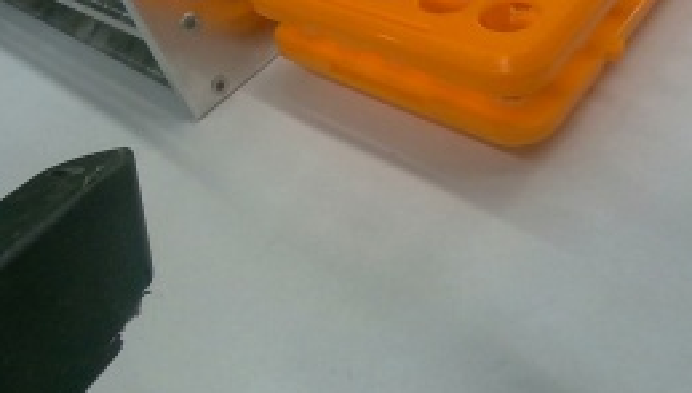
The depth of the point at (201,143) is 239 mm.
Measured from the camera, the point at (257,167) is 222 mm away.
Going straight from the point at (97,169) to the point at (658,183) covers 158 mm.
In this image, the depth of the point at (557,97) is roughly 175 mm.
Comparing the point at (658,183) with the point at (97,169), the object at greater depth is the point at (658,183).
The point at (41,383) lies at roughly 69 mm from the camera.
The distance from the camera to the point at (239,370) comes out to 170 mm.
The actual distance between the point at (41,383) and the point at (257,167) is close to 156 mm.
